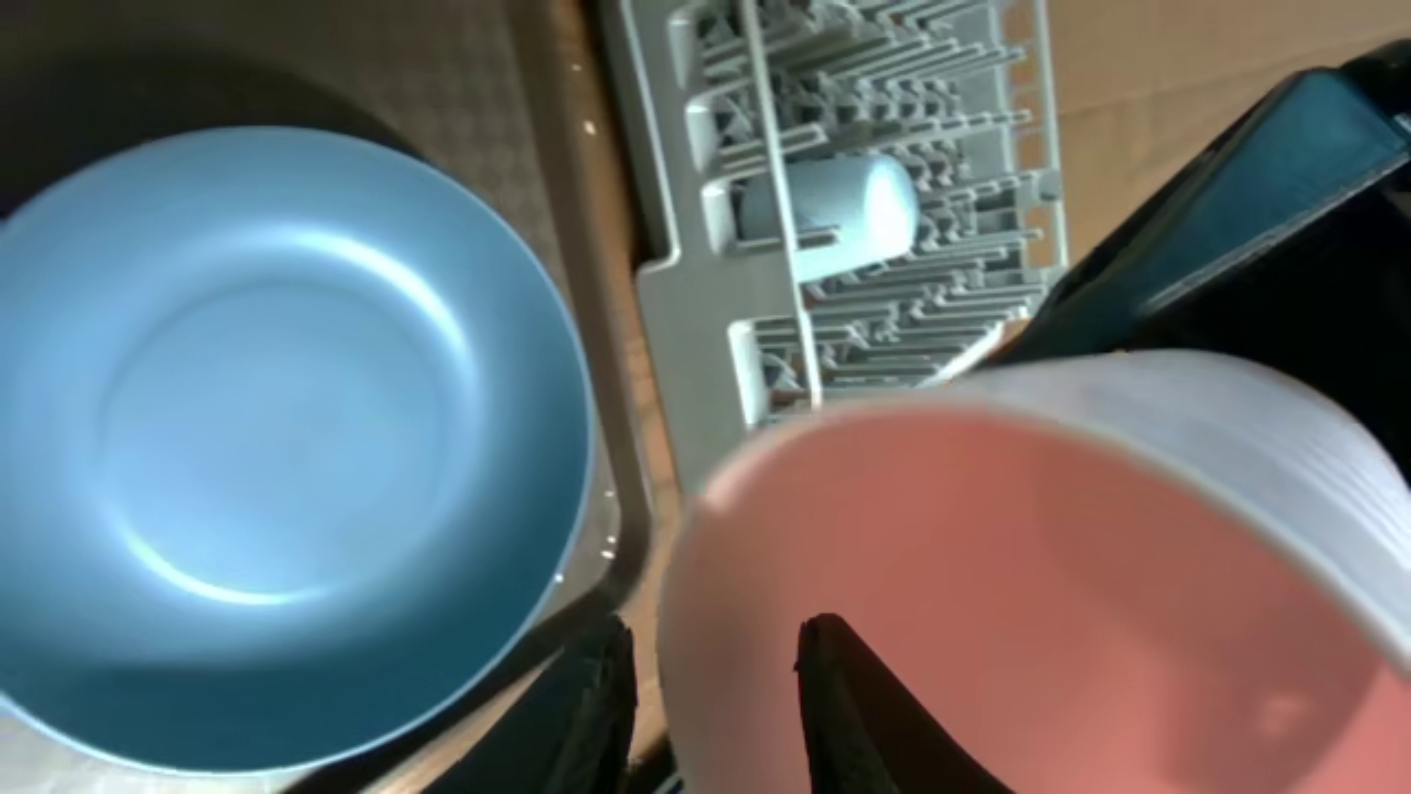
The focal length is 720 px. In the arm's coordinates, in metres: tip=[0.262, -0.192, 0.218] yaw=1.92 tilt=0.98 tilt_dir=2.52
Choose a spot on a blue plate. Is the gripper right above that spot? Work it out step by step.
Blue plate: pixel (296, 400)
Spot straight below the gripper: (187, 508)
Offset right in the picture ≈ 0.033 m
Offset up in the picture ≈ 0.037 m
Picture right, in the arm's axes = (cos(yaw), sin(yaw)) = (cos(1.92), sin(1.92)) = (-0.342, 0.940)
Picture up, in the arm's axes = (-sin(yaw), cos(yaw)) = (-0.940, -0.342)
Move = offset right × picture right + offset up × picture up = 0.033 × (-0.342, 0.940) + 0.037 × (-0.940, -0.342) = (-0.046, 0.018) m
New position = tip + move = (0.262, -0.192) + (-0.046, 0.018) = (0.216, -0.174) m
Length of the move = √((-0.046)² + 0.018²) = 0.049 m
Lined up (within 0.02 m)? 0.049 ≥ 0.02, so no
